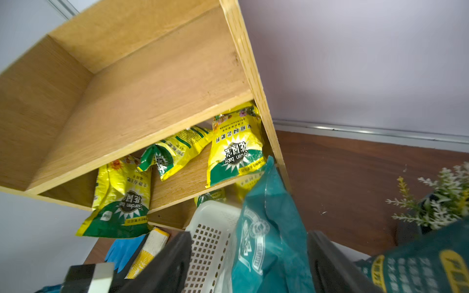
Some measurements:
Since the white perforated basket seen at (212, 226) won't move, the small plant seen at (427, 209) must go to the left in the image to meet it.
from the camera's view, the larger yellow-green bag seen at (237, 156) is, relative to the small plant seen at (427, 209), on the left.
the small plant seen at (427, 209) is the destination; in depth from the camera, the white perforated basket seen at (212, 226) goes closer
